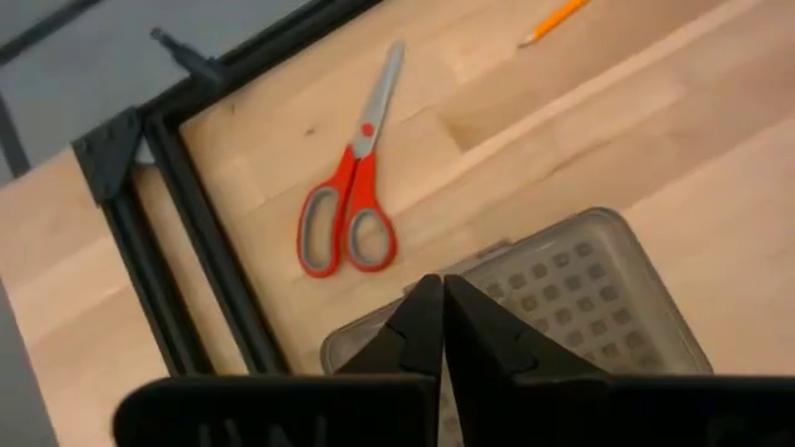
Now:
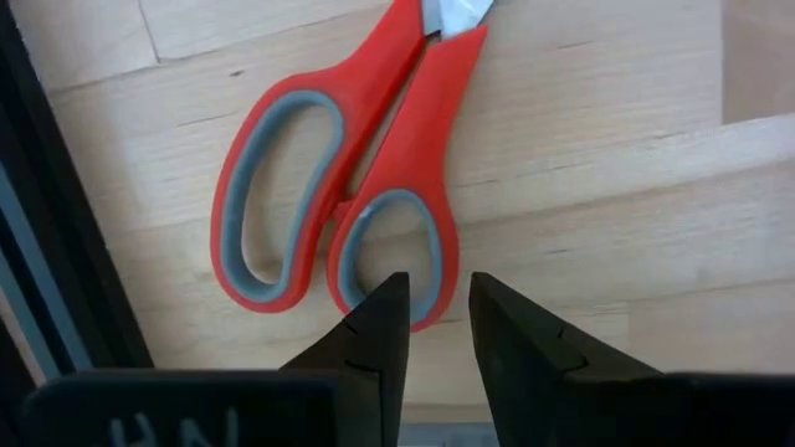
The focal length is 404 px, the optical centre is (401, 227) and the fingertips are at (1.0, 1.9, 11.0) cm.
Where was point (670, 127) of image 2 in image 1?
[447, 159]
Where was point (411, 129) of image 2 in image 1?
[360, 188]
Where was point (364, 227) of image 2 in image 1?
[355, 229]
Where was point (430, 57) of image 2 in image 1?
[359, 166]
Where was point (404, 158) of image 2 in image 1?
[361, 198]
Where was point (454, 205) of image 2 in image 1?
[384, 210]
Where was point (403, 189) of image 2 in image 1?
[364, 208]
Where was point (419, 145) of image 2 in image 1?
[364, 192]
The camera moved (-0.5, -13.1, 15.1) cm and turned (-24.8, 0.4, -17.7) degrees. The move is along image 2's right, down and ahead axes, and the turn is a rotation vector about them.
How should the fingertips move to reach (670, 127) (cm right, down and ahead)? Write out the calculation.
Same point in image 1: (447, 159)
Lens distortion: small
With the camera's turn undone = (447, 159) rotated by (24.8, -0.4, 17.7) degrees = (504, -24)
Shift in x = 504 - 670 = -166 px
Pixels from centre = 504 - 401 = 103 px
Depth = (focal length × move right - pixels from centre × move ahead) / shift = (404 × (-0.5) - 103 × 15.1) / (-166) = (-202 - 1555.3) / (-166) = -1757.3 / (-166) = 10.6 cm
Right of the camera ≈ 7.2 cm
Down from the camera ≈ -2.7 cm
From the fingertips = (right, down, depth) - fingertips = (7.2, -2.7, 10.6) - (1.0, 1.9, 11.0) = (6.2, -4.6, -0.4) cm
Between the fingers? no
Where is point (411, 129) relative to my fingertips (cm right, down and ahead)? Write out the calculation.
Same point in image 1: (360, 188)
Lens distortion: small
With the camera's turn undone = (360, 188) rotated by (24.8, -0.4, 17.7) degrees = (397, -20)
Shift in y = -20 - 129 = -149 px
Pixels from centre = -20 - 227 = -247 px
Depth = (focal length × move down - pixels from centre × move ahead) / shift = (404 × (-13.1) - (-247) × 15.1) / (-149) = (-5292.4 - (-3729.7)) / (-149) = -1562.7 / (-149) = 10.5 cm
Right of the camera = (x - centre x) × depth / focal length = (411 - 401) × 10.5 / 404 = 0.3 cm
Down from the camera = (y - centre y) × depth / focal length = (129 - 227) × 10.5 / 404 = -2.5 cm
From the fingertips = (right, down, depth) - fingertips = (0.3, -2.5, 10.5) - (1.0, 1.9, 11.0) = (-0.7, -4.4, -0.5) cm
Between the fingers? no
